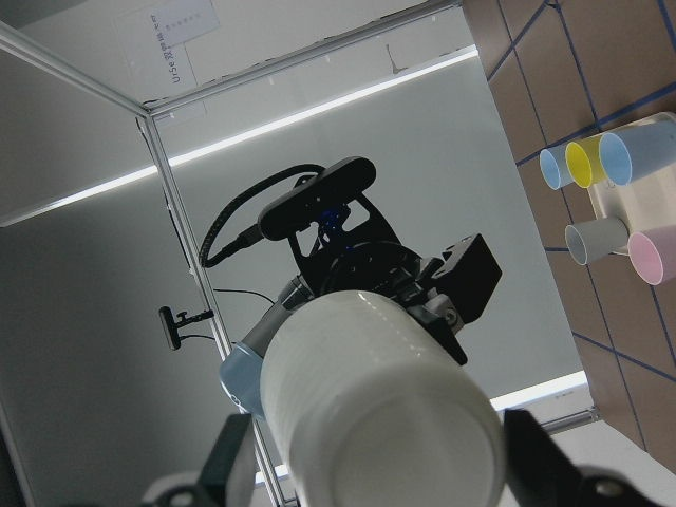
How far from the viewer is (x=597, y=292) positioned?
1.072 m

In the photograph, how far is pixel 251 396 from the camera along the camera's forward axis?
16.76 inches

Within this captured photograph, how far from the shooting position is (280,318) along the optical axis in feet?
1.417

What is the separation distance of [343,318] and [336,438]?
52 millimetres

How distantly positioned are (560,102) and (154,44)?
7.609 feet

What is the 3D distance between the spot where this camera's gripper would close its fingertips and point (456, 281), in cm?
10.8

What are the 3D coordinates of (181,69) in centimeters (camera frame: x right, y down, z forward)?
(-84.1, -97.5, 259.6)

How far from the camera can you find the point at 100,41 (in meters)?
2.624

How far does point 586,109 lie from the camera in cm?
86.1

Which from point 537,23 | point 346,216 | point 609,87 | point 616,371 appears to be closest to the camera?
point 346,216

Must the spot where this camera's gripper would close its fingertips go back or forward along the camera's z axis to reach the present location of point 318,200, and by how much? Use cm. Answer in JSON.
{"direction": "forward", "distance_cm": 16.1}

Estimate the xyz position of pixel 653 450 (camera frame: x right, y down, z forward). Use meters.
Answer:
(0.679, 0.427, 1.057)

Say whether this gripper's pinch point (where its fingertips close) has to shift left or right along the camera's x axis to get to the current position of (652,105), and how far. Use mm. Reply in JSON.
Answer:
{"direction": "right", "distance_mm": 425}

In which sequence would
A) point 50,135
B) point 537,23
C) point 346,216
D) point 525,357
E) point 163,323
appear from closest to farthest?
point 346,216, point 537,23, point 163,323, point 525,357, point 50,135

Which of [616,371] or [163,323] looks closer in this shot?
[616,371]

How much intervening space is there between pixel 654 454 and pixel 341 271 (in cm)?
111.1

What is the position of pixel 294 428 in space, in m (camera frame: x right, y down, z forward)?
(-0.013, 0.050, 0.140)

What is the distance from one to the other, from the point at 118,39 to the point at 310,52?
68.90 inches

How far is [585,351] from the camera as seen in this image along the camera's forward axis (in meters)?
1.268

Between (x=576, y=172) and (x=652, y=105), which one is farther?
(x=576, y=172)

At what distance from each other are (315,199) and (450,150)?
2109mm

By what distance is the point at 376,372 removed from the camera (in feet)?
0.441

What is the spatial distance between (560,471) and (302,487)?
6.7cm

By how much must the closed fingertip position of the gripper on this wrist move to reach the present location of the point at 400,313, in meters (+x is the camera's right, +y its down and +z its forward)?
(0.011, -0.035, 0.023)

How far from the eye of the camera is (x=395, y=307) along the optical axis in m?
0.188

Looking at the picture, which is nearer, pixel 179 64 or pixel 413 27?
pixel 413 27

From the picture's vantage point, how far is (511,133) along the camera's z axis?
1.263 metres
